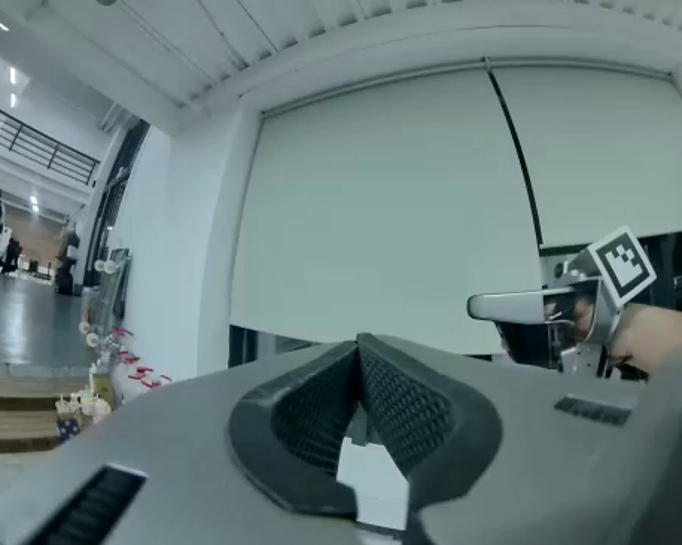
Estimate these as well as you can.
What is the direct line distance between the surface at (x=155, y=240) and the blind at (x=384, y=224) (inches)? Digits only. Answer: 72.9
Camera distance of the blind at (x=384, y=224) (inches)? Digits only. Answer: 40.2
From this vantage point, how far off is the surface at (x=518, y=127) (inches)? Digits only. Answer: 29.8
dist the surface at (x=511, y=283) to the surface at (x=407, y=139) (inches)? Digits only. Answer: 33.9
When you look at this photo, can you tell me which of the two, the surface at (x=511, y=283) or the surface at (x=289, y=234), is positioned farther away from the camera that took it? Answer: surface at (x=289, y=234)
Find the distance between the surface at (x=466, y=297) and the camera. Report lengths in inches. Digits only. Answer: 33.4
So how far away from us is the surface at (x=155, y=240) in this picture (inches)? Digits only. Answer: 62.5
